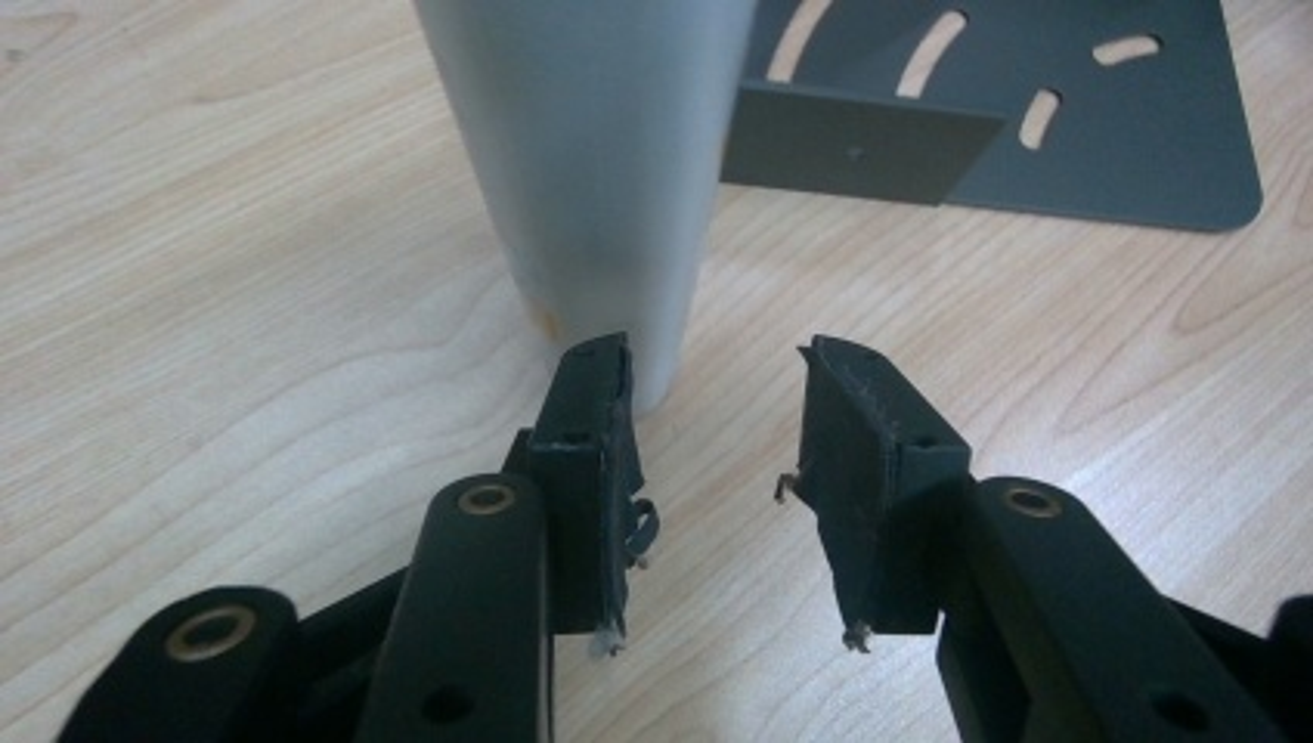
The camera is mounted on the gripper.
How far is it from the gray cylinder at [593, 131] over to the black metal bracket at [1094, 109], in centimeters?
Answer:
21.1
